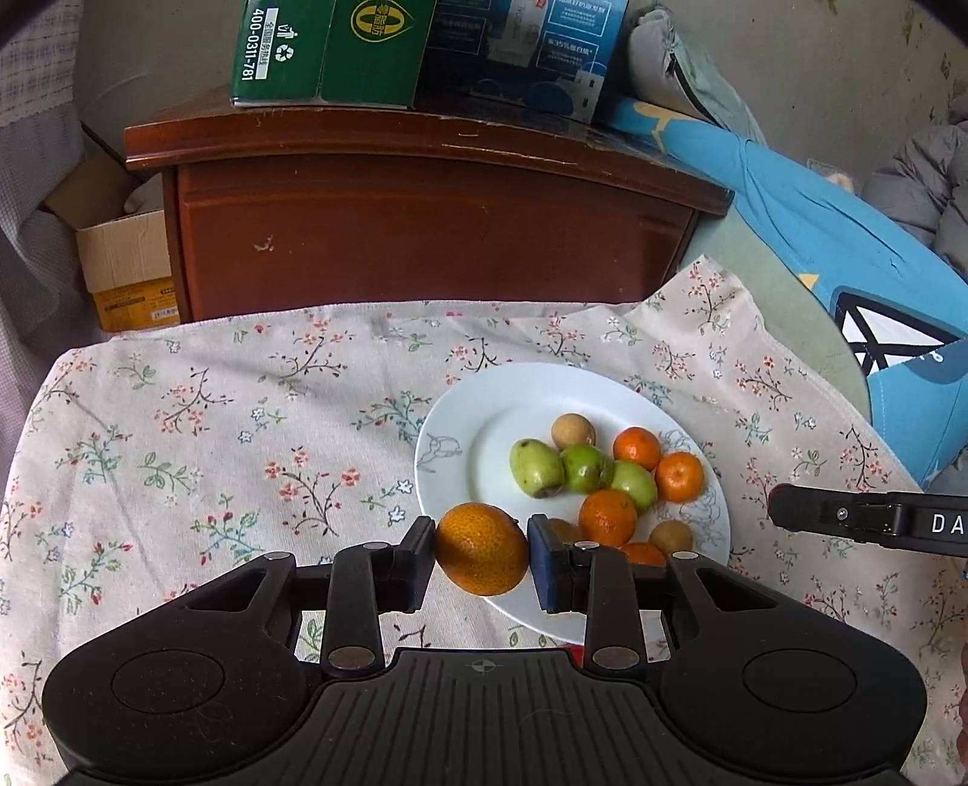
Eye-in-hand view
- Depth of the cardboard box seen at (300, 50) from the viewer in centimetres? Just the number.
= 17.5
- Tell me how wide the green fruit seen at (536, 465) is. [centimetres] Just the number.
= 2.8
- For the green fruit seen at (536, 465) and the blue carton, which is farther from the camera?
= blue carton
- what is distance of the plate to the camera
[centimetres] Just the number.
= 29.4
